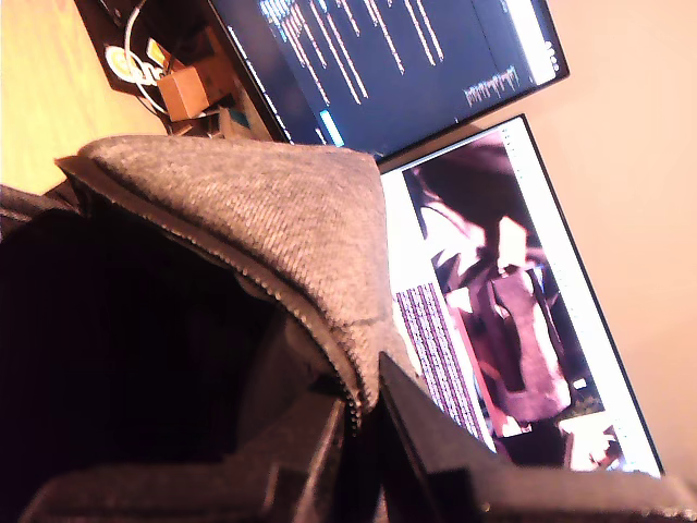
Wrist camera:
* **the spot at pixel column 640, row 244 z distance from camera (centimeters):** 63.2
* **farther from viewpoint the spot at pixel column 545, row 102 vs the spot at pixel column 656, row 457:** spot at pixel column 545, row 102
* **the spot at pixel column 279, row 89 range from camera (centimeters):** 63.3
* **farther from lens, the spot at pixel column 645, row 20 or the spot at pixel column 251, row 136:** spot at pixel column 251, row 136
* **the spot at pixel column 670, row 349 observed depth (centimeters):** 63.5
